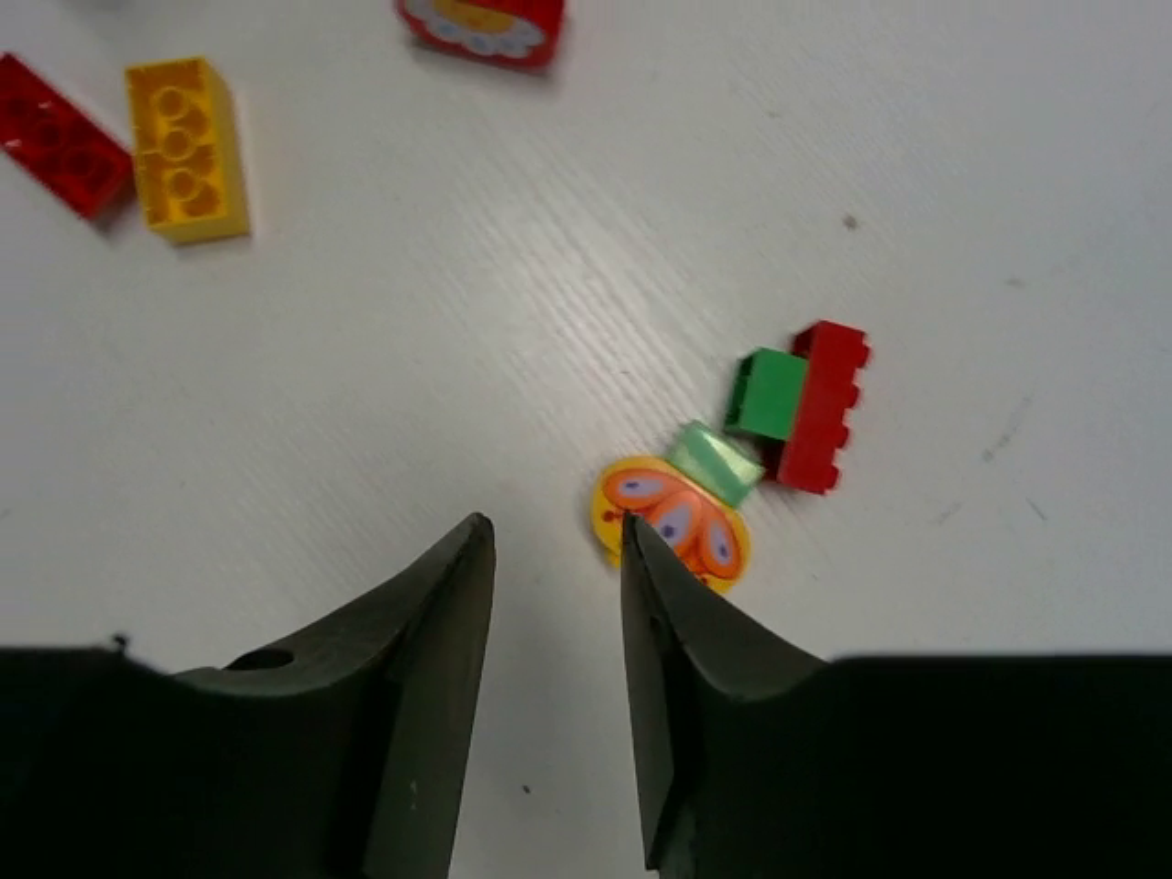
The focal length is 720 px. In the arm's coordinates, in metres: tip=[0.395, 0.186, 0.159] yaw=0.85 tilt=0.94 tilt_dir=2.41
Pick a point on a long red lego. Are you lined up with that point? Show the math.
Long red lego: at (835, 348)
Going straight down, the gripper lands at: (566, 509)
Error right in the image ≈ 0.100 m
Error up in the image ≈ 0.062 m
Image right, in the arm's axes = (cos(yaw), sin(yaw)) = (cos(0.85), sin(0.85)) = (0.660, 0.751)
Image up, in the arm's axes = (-sin(yaw), cos(yaw)) = (-0.751, 0.660)
Move = error right · image right + error up · image up = 0.100 · (0.660, 0.751) + 0.062 · (-0.751, 0.660) = (0.019, 0.116) m
Target = tip + move = (0.395, 0.186) + (0.019, 0.116) = (0.414, 0.302) m
Length of the move = √(0.019² + 0.116²) = 0.118 m
Lined up (within 0.02 m)? 0.118 ≥ 0.02, so no
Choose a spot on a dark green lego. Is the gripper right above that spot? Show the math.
Dark green lego: at (771, 376)
Going straight down, the gripper lands at: (566, 509)
Error right in the image ≈ 0.076 m
Error up in the image ≈ 0.051 m
Image right, in the arm's axes = (cos(yaw), sin(yaw)) = (cos(0.85), sin(0.85)) = (0.660, 0.751)
Image up, in the arm's axes = (-sin(yaw), cos(yaw)) = (-0.751, 0.660)
Move = error right · image right + error up · image up = 0.076 · (0.660, 0.751) + 0.051 · (-0.751, 0.660) = (0.012, 0.091) m
Target = tip + move = (0.395, 0.186) + (0.012, 0.091) = (0.407, 0.277) m
Length of the move = √(0.012² + 0.091²) = 0.092 m
Lined up (within 0.02 m)? 0.092 ≥ 0.02, so no
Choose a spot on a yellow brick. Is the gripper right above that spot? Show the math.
Yellow brick: at (189, 174)
Going straight down, the gripper lands at: (566, 509)
Error right in the image ≈ -0.147 m
Error up in the image ≈ 0.130 m
Image right, in the arm's axes = (cos(yaw), sin(yaw)) = (cos(0.85), sin(0.85)) = (0.660, 0.751)
Image up, in the arm's axes = (-sin(yaw), cos(yaw)) = (-0.751, 0.660)
Move = error right · image right + error up · image up = -0.147 · (0.660, 0.751) + 0.130 · (-0.751, 0.660) = (-0.195, -0.025) m
Target = tip + move = (0.395, 0.186) + (-0.195, -0.025) = (0.200, 0.161) m
Length of the move = √((-0.195)² + (-0.025)²) = 0.197 m
Lined up (within 0.02 m)? 0.197 ≥ 0.02, so no
